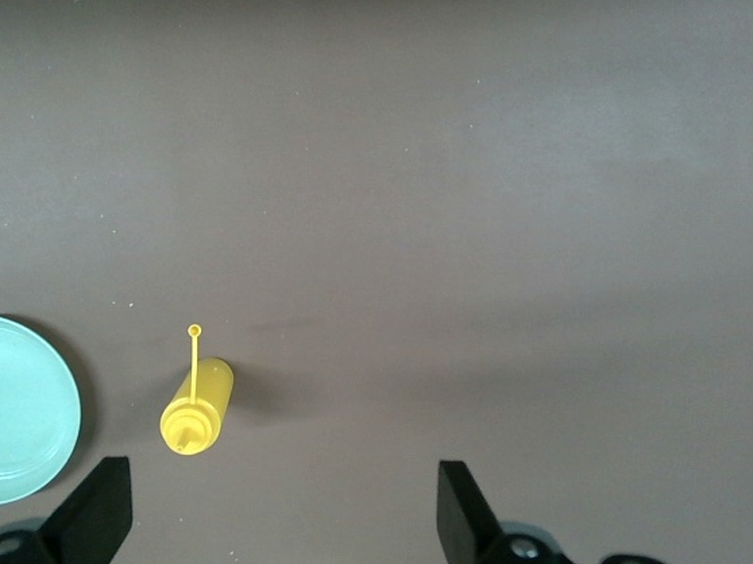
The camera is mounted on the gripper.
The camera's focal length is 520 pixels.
The gap between the jaw tips and the yellow squeeze bottle near 190,424 is about 10 inches.
